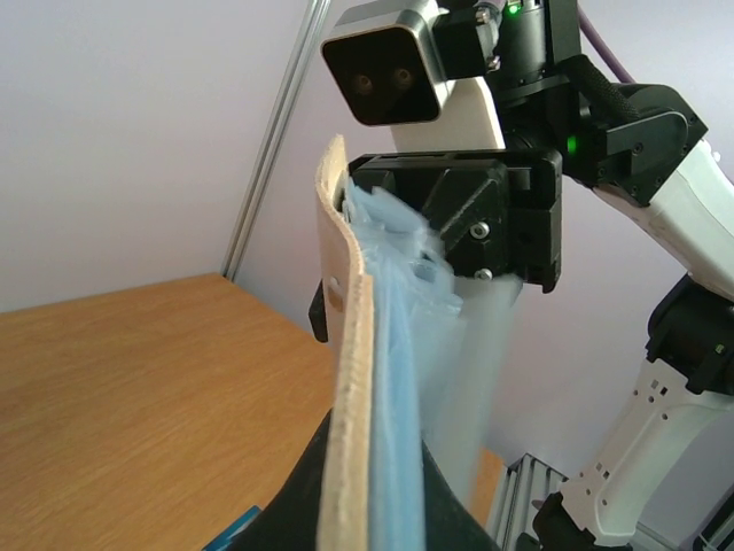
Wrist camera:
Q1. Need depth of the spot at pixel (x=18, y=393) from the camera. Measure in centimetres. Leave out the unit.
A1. 51.5

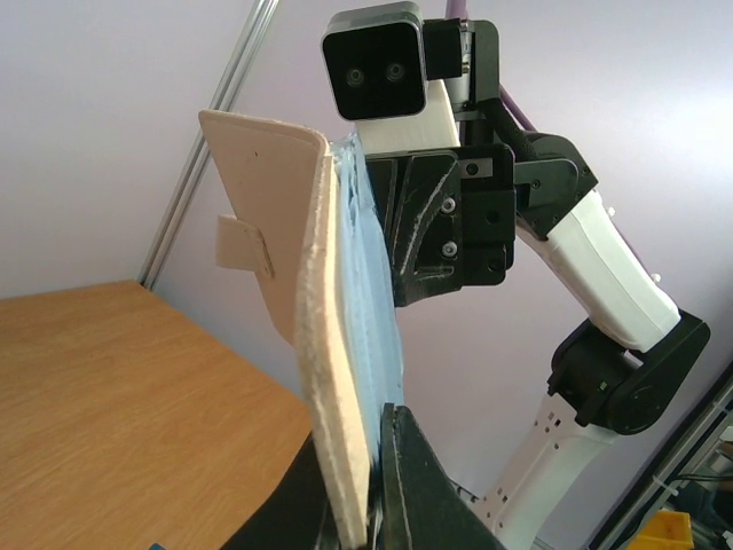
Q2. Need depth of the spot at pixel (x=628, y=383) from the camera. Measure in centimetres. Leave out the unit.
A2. 39.4

